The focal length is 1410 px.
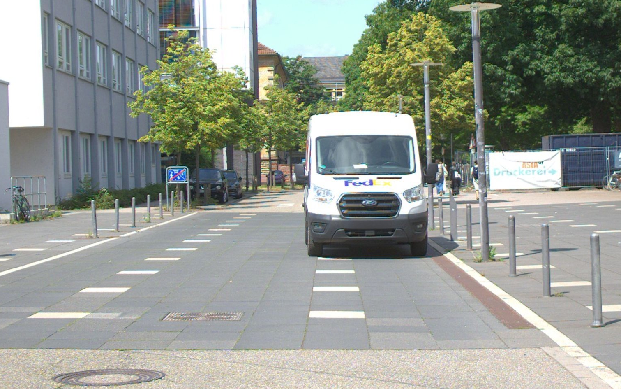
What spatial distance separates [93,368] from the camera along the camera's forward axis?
414 inches

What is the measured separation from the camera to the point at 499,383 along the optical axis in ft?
31.6

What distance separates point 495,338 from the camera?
12.2m

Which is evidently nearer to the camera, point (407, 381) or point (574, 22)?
point (407, 381)

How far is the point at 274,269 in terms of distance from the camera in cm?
2026

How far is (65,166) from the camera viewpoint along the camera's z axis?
53.4 meters

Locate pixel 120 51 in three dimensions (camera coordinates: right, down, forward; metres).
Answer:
(-9.10, -6.77, 67.18)

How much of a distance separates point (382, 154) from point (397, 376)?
14926 millimetres

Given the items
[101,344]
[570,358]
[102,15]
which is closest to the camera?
[570,358]

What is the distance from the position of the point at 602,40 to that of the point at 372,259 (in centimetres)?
5038

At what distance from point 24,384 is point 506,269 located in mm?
11056

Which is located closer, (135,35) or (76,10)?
(76,10)

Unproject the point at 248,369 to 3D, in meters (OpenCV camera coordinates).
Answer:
(-0.46, 1.28, 10.41)

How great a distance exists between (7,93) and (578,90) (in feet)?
120

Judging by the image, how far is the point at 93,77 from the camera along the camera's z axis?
195 ft

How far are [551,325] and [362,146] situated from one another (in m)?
12.1

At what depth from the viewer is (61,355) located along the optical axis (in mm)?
11077

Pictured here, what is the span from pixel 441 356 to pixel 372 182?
11.7 meters

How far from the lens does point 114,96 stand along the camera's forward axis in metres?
64.7

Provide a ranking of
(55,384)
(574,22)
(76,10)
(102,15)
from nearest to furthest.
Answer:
(55,384), (76,10), (102,15), (574,22)

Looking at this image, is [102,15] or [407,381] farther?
[102,15]

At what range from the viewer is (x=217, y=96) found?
51746 mm

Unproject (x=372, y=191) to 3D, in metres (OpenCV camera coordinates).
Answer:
(1.00, -0.05, 22.57)
